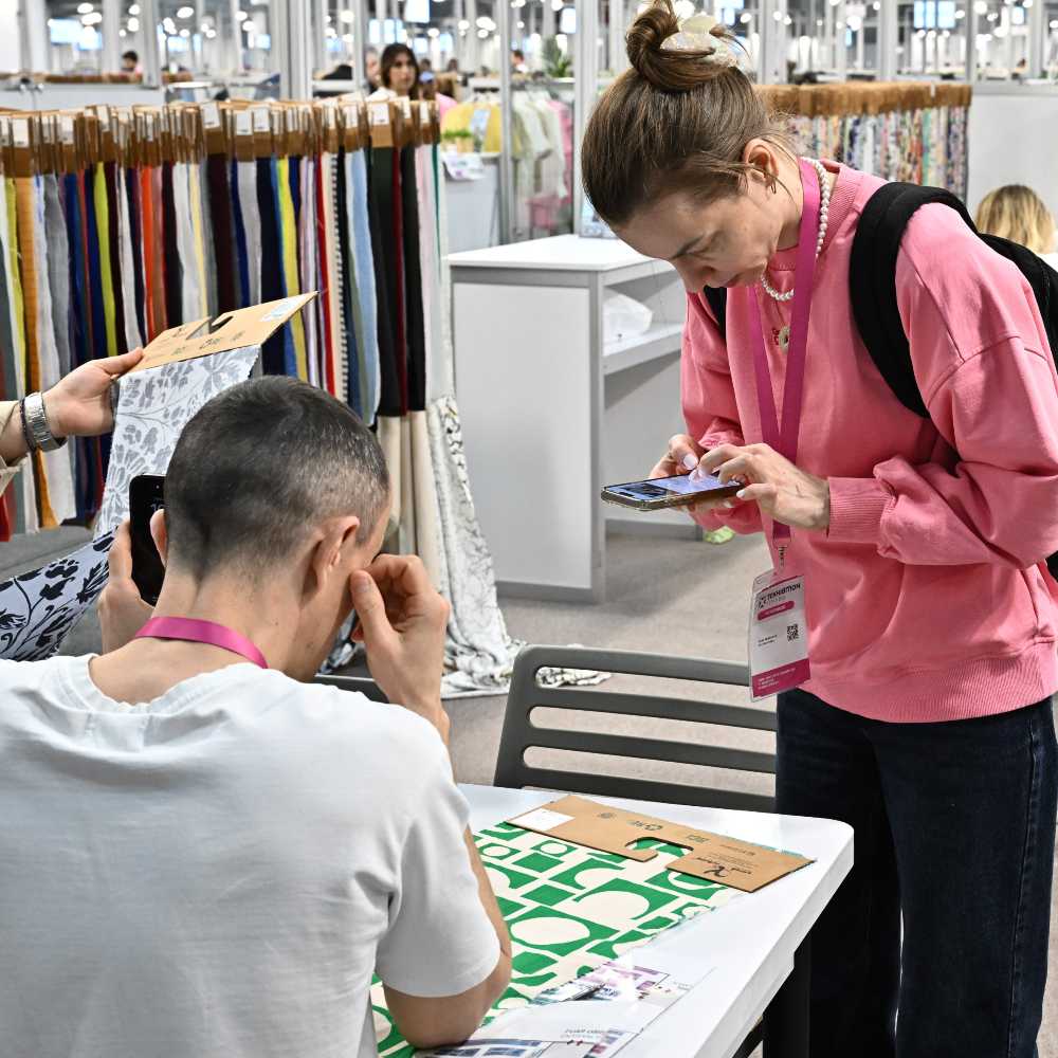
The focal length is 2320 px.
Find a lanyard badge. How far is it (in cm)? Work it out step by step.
Position in the image: (779, 583)
Endpoints: (770, 693), (800, 160)
Apparent size = sqrt((800 - 770)**2 + (693 - 160)**2) = 534 px
Physical size ~ 56.7 cm
Distance = focal length * physical size / apparent size = 2320 * 56.7 / 534 = 246.3 cm
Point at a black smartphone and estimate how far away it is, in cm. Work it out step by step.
Position in the image: (669, 492)
Endpoints: (602, 497), (742, 487)
Apparent size = sqrt((742 - 602)**2 + (497 - 487)**2) = 140 px
Physical size ~ 14.8 cm
Distance = focal length * physical size / apparent size = 2320 * 14.8 / 140 = 245.3 cm
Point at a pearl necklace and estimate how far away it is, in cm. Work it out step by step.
Position in the image: (821, 227)
Endpoints: (778, 301), (825, 169)
Apparent size = sqrt((825 - 778)**2 + (301 - 169)**2) = 140 px
Physical size ~ 14.2 cm
Distance = focal length * physical size / apparent size = 2320 * 14.2 / 140 = 235.3 cm
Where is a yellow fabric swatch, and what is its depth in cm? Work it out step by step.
Position in the image: (31, 326)
Endpoints: (21, 177), (43, 526)
Apparent size = sqrt((43 - 21)**2 + (526 - 177)**2) = 350 px
Physical size ~ 53.4 cm
Distance = focal length * physical size / apparent size = 2320 * 53.4 / 350 = 354.0 cm
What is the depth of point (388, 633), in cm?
197.6
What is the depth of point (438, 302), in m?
4.669
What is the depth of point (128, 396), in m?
2.780
